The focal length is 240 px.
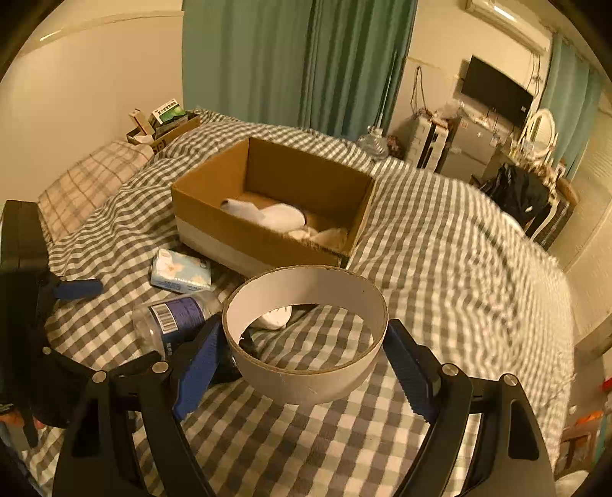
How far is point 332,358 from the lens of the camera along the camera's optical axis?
175mm

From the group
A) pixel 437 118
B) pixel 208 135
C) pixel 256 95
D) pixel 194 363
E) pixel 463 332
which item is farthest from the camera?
pixel 437 118

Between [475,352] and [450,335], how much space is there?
33 mm

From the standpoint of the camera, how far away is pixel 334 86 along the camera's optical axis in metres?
1.846

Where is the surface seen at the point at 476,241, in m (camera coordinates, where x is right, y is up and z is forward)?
(0.271, 0.025, 0.305)

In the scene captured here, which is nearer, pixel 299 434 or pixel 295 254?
pixel 299 434

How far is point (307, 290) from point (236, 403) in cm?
10.0

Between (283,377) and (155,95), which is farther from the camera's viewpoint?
(155,95)

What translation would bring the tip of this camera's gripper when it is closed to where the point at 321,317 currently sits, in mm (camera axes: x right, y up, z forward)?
(14, -23, 97)

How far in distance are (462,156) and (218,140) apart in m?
1.922

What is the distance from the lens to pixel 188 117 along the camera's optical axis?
55.1 centimetres

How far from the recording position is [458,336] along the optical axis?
0.181m

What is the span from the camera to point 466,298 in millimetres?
230

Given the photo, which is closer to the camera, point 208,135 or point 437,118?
point 208,135

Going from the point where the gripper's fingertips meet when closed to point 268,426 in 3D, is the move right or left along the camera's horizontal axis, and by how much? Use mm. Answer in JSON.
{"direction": "left", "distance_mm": 26}

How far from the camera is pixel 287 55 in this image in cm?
138.3

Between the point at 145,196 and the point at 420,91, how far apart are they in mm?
2291

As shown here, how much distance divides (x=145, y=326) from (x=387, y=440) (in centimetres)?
21.8

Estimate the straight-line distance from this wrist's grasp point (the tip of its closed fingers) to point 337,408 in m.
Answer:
0.067

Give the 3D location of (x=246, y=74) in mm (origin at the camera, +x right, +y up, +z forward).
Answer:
(-367, 1128, 1101)

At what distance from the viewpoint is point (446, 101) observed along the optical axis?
150.2 cm

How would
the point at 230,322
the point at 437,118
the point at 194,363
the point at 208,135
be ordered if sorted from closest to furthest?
the point at 194,363
the point at 230,322
the point at 208,135
the point at 437,118

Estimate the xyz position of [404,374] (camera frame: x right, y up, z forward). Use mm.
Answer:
(38, -46, 78)

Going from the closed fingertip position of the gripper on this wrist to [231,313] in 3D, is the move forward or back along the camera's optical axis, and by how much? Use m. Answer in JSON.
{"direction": "back", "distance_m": 0.019}

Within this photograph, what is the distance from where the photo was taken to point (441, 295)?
0.231 meters

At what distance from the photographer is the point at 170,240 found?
290 mm

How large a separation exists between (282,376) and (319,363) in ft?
0.334
